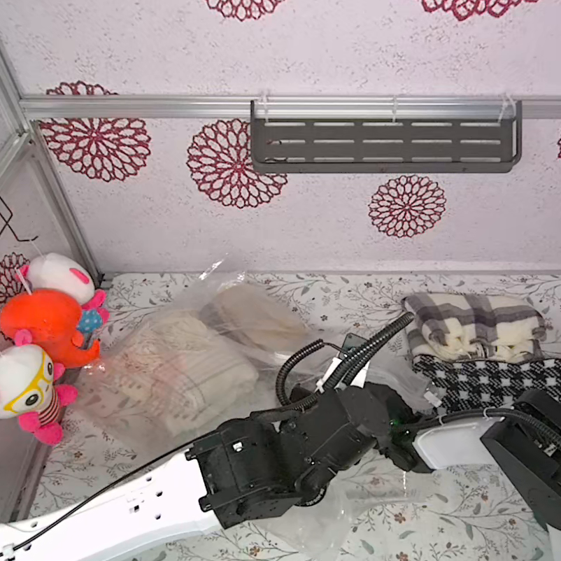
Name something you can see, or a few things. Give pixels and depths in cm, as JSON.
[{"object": "grey cream plaid scarf", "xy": [490, 327], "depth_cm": 105.9}, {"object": "red orange plush toy", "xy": [52, 318], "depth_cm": 89.0}, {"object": "white pink plush toy", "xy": [59, 271], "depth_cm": 95.8}, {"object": "white plush doll with glasses", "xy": [17, 382], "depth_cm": 81.1}]
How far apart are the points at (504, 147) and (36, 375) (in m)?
0.892
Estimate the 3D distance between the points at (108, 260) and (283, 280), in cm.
42.7
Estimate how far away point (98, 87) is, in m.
0.931
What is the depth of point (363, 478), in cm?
92.4
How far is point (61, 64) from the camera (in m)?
0.895
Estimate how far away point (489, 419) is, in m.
0.599
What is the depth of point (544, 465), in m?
0.528
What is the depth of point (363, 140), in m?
0.952
